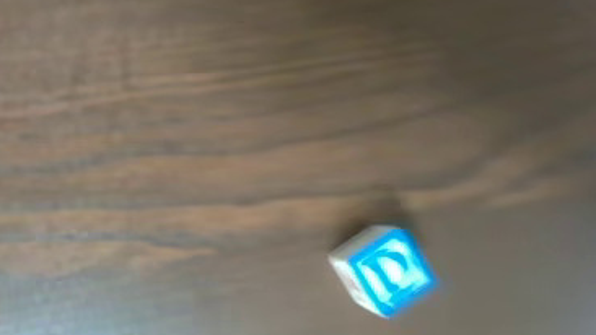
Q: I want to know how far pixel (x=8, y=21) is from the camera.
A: About 9.6 inches.
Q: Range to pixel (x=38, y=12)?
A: About 9.7 inches.
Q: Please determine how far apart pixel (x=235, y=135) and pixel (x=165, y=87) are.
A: About 1.6 inches.
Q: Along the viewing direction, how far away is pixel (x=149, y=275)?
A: About 9.6 inches.
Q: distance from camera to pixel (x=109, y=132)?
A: About 9.7 inches.
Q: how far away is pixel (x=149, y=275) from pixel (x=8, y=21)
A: About 5.4 inches.
